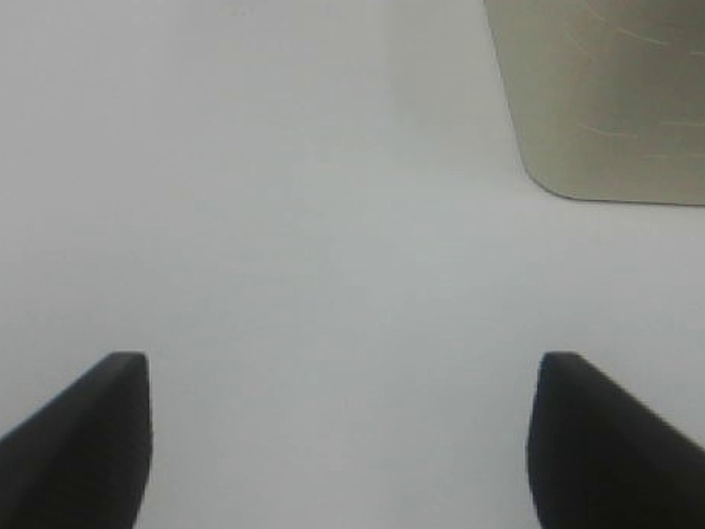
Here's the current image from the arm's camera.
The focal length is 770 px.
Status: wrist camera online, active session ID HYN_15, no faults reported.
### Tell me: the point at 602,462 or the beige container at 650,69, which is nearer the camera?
the point at 602,462

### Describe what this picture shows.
Two dark gripper fingers reach in from the bottom over a plain pale grey surface, with part of a beige or khaki object with a rounded corner at the top right.

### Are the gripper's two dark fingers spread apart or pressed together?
The two fingers are spread apart.

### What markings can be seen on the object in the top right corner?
Faint, light curved lines

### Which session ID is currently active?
The active session ID is HYN_15.

